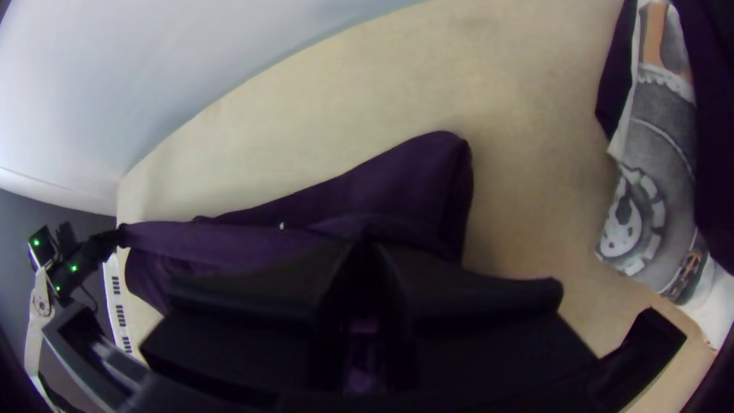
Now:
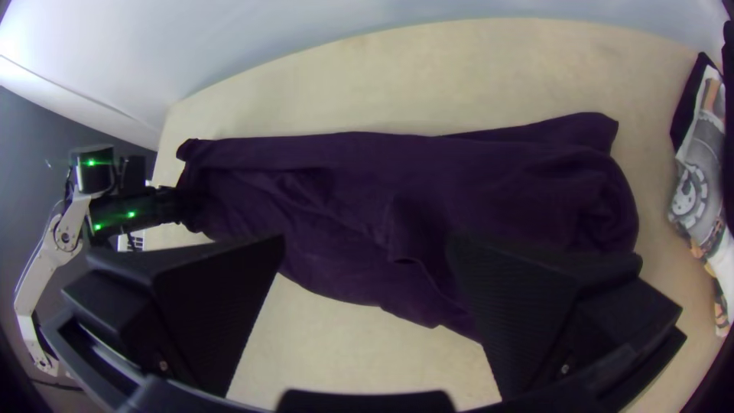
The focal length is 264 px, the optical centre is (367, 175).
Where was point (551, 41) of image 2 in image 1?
[391, 43]
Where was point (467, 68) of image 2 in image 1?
[292, 115]
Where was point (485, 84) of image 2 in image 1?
[307, 130]
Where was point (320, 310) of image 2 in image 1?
hidden
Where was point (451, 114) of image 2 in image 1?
[277, 175]
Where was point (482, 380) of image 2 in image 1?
out of view
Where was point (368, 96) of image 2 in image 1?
[220, 167]
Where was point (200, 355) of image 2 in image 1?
on the gripper
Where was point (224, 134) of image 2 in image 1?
[147, 211]
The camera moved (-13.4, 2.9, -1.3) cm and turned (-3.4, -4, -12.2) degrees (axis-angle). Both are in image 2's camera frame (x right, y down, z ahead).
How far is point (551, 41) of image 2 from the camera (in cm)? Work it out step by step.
Same point in image 1: (391, 43)
Lens distortion: too large to triangulate
Depth ~ 19.3 cm
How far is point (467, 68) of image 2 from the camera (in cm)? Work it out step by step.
Same point in image 1: (292, 115)
Lens distortion: too large to triangulate
Depth ~ 22.9 cm
